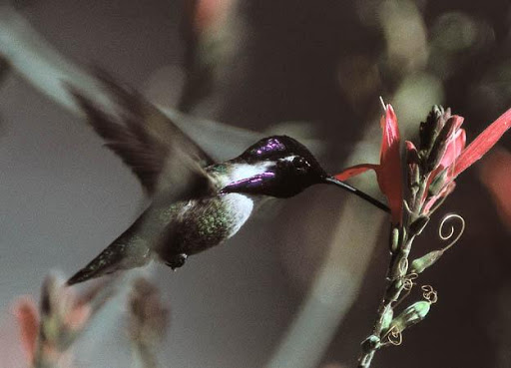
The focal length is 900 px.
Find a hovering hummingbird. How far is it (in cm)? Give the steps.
Position in the image: (190, 184)
Endpoints: (106, 145), (387, 207)
Apparent size = √((387 − 106)² + (207 − 145)²) = 288 px
True size ≈ 7.6 cm
Depth = focal length × true size / apparent size = 900 × 7.6 / 288 = 23.8 cm
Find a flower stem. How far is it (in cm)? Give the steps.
Position in the image: (391, 281)
Endpoints: (365, 367), (423, 180)
Apparent size = √((423 − 365)² + (367 − 180)²) = 196 px
True size ≈ 4.7 cm
Depth = focal length × true size / apparent size = 900 × 4.7 / 196 = 21.6 cm
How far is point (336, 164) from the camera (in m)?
0.262
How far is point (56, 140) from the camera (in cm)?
24.0
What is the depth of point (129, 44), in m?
0.243
